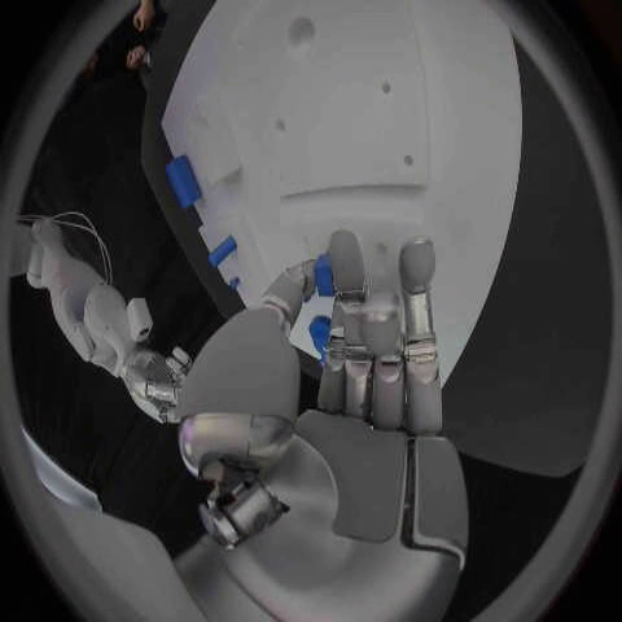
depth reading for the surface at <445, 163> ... 6.2 centimetres
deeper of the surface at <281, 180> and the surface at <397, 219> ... the surface at <281, 180>
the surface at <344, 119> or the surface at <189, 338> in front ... the surface at <344, 119>
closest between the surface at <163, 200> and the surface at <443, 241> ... the surface at <443, 241>
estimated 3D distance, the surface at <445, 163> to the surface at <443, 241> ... 3.7 centimetres
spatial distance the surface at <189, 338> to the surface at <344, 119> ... 149.3 centimetres
